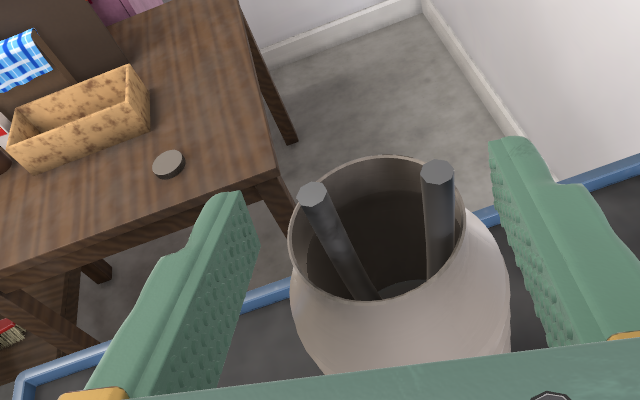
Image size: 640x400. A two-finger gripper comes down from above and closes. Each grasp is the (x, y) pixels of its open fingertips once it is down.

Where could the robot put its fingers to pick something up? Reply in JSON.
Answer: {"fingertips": [[151, 179], [188, 153]]}

